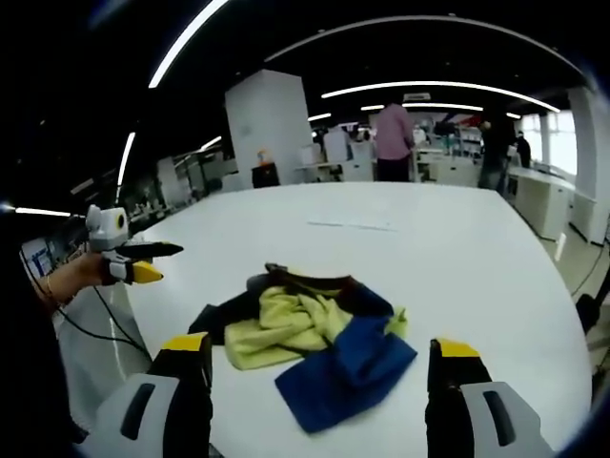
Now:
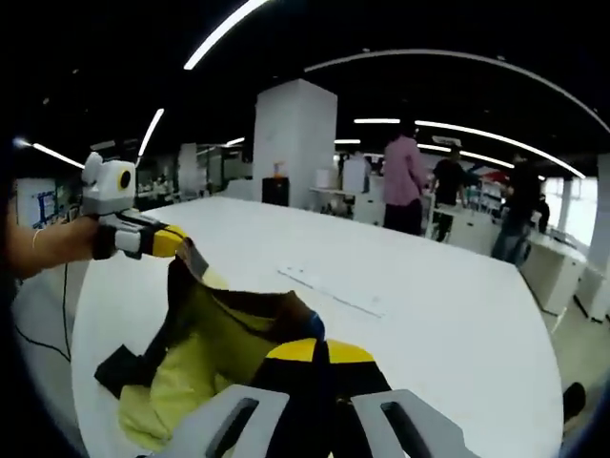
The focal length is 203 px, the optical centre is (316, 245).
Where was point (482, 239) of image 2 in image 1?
[467, 179]
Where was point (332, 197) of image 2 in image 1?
[318, 171]
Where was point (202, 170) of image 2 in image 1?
[183, 180]
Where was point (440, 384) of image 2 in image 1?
[452, 258]
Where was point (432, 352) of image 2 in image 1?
[439, 243]
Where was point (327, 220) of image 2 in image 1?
[326, 186]
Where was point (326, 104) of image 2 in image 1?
[292, 87]
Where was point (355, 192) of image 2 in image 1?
[340, 161]
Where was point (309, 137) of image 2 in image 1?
[284, 122]
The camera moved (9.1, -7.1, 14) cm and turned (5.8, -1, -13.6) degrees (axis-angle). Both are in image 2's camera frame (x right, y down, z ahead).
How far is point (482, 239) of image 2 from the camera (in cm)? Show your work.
Same point in image 1: (467, 179)
Lens distortion: too large to triangulate
Estimated depth ≈ 154.4 cm
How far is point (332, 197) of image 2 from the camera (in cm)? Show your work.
Same point in image 1: (318, 171)
Lens distortion: small
Corrected for the turn = (318, 171) rotated by (-5.8, 1, 13.6) degrees = (336, 196)
Parallax in x = 336 - 332 = 4 px, too small to triangulate
Estimated depth ≈ 310.7 cm
